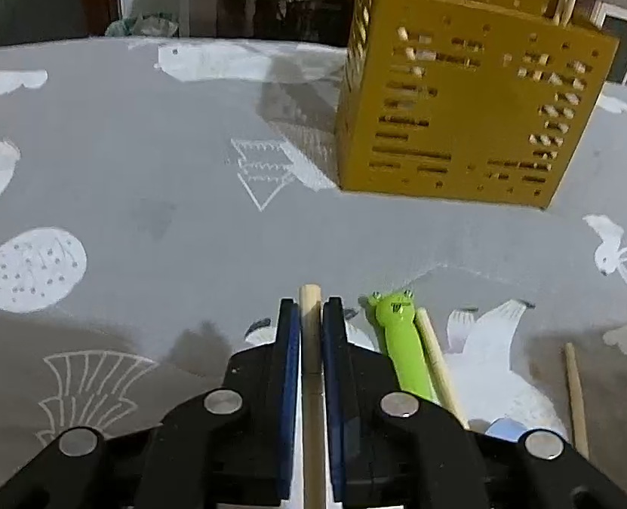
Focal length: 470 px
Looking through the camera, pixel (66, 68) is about 347 mm away.
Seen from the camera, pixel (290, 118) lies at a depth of 328 mm.
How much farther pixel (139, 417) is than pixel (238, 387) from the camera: 90 mm.
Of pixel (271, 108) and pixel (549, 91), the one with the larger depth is pixel (271, 108).
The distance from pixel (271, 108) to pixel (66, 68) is 196 mm.
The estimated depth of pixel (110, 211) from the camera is 250 mm.
